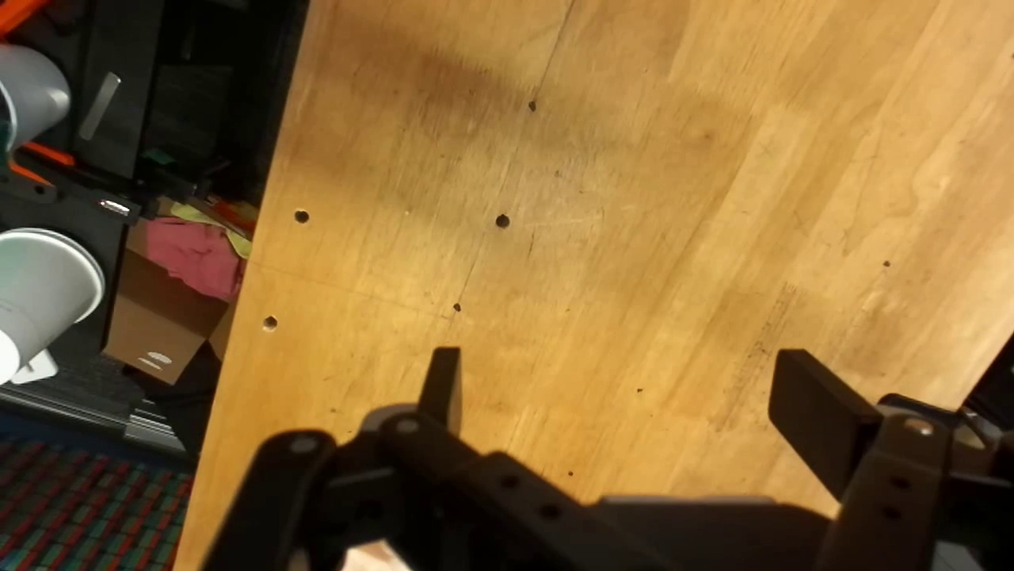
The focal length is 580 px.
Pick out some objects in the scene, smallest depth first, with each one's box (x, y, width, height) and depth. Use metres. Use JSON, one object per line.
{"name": "white cup", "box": [0, 44, 71, 109], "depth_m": 0.396}
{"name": "white cup", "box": [0, 228, 105, 153], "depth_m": 0.447}
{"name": "cardboard box", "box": [105, 250, 123, 134], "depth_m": 1.099}
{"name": "red cloth", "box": [147, 217, 96, 84], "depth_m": 1.180}

